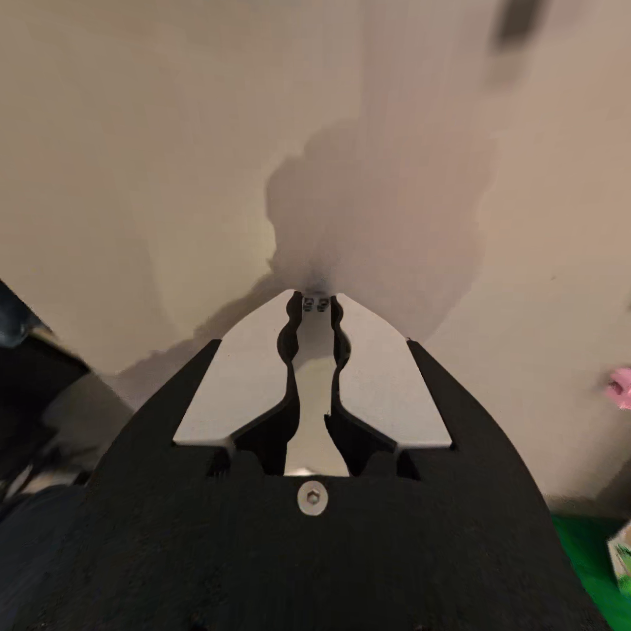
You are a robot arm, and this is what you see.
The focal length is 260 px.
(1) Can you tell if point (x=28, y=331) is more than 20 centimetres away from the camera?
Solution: yep
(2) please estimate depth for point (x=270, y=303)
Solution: approx. 11.4 centimetres
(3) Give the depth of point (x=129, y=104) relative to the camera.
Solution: approx. 11.2 centimetres
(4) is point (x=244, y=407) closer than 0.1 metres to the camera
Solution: yep
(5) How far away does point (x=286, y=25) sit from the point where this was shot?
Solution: approx. 9.4 centimetres
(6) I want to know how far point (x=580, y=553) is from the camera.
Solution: approx. 26.6 centimetres
